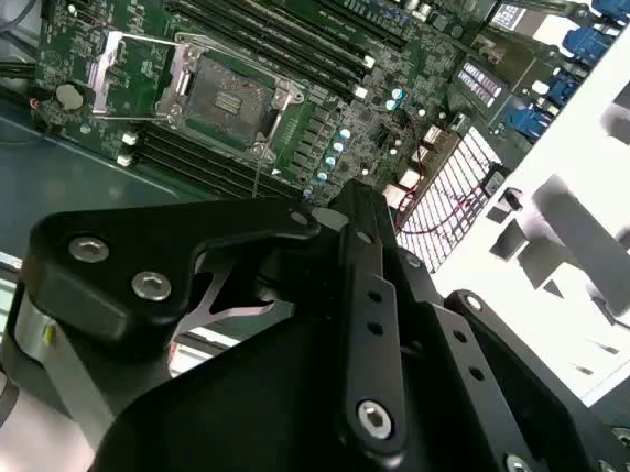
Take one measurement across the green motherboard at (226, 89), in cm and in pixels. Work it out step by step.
Physical size ≈ 31.8 cm
Endpoints: (37, 89), (446, 89)
Apparent size = 446 - 37 = 409 px
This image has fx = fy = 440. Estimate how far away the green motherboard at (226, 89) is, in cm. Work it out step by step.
Depth = focal length × physical size / apparent size = 440 × 31.8 / 409 = 34.2 cm
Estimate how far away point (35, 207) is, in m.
0.29
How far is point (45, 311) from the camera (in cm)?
7.3
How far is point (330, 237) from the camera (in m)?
0.12
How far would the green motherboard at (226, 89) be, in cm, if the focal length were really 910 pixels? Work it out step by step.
Depth = focal length × physical size / apparent size = 910 × 31.8 / 409 = 70.8 cm
